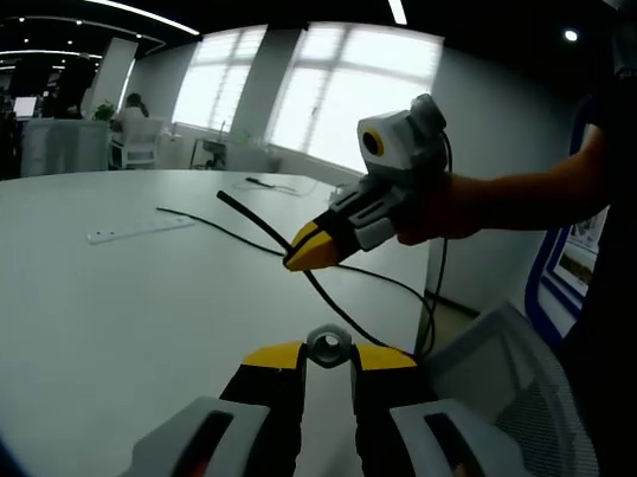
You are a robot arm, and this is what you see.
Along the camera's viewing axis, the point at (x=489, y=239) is 1968 mm out.
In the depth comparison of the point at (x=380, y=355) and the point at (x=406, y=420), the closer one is the point at (x=406, y=420).
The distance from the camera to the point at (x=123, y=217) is 488 mm.
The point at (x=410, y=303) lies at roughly 539 mm from the camera.
